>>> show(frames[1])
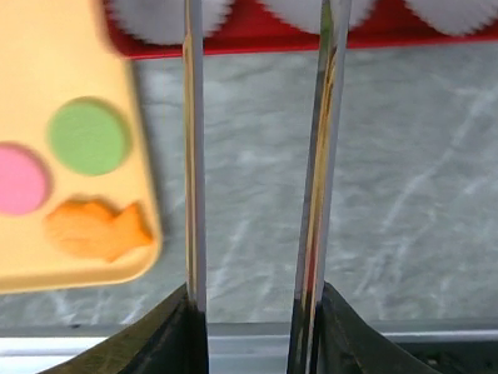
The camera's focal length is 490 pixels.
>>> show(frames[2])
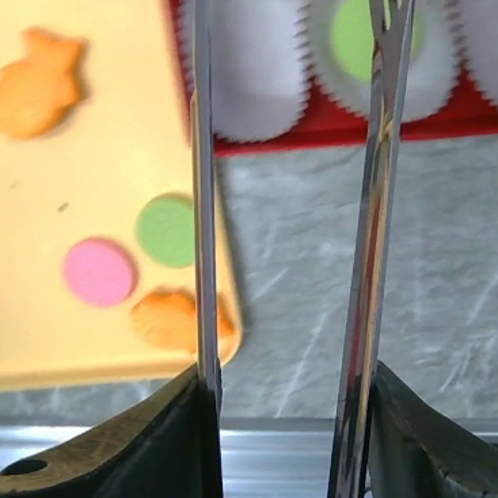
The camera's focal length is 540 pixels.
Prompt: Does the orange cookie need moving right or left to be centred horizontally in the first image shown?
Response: Right.

